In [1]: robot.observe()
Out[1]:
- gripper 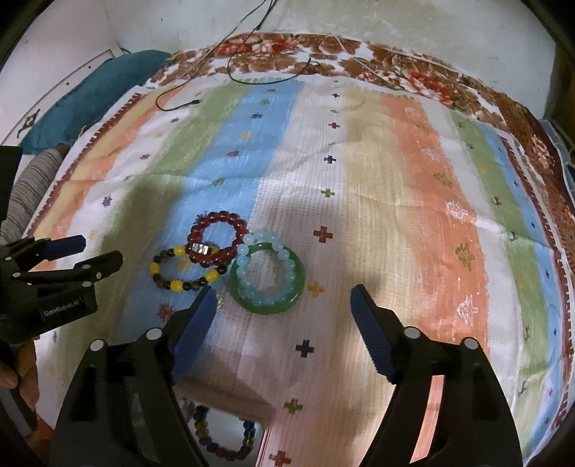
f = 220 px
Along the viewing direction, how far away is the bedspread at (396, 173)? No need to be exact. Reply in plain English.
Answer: The bedspread at (396, 173) sits about 276 millimeters away.
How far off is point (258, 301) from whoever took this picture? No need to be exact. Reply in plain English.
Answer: 198 millimeters.
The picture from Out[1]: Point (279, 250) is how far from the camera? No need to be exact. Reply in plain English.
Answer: Looks like 211 millimeters.
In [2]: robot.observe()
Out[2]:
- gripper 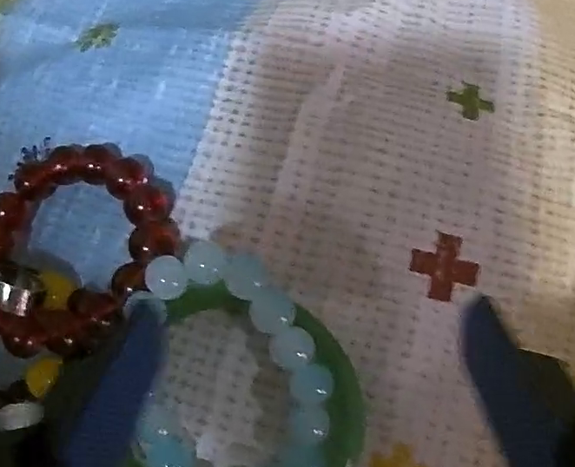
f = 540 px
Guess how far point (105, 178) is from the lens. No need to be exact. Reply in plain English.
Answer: The camera is 167 millimeters from point (105, 178).
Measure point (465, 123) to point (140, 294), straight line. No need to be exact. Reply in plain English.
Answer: About 112 millimeters, straight-line.
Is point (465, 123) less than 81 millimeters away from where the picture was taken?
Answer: no
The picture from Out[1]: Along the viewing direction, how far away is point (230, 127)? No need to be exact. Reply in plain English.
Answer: Close to 349 millimeters.
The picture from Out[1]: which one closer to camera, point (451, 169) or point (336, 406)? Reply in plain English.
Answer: Point (336, 406) is closer.
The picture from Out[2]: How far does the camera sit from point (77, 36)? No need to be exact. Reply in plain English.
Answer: Roughly 193 millimeters from the viewpoint.
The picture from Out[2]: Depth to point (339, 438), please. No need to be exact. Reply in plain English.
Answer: Depth: 133 millimeters.
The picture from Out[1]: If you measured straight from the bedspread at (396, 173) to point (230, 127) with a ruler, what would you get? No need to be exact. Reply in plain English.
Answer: It comes to 282 millimeters.
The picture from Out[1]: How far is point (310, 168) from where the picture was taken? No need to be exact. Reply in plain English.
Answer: It's about 279 millimeters away.
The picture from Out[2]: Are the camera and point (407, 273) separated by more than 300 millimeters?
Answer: no
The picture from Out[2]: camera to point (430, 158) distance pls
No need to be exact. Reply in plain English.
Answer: Point (430, 158) sits about 160 millimeters away.
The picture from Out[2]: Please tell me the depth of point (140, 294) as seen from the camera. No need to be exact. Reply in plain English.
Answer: Roughly 142 millimeters from the viewpoint.
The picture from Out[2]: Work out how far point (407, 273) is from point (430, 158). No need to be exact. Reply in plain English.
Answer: It comes to 38 millimeters.
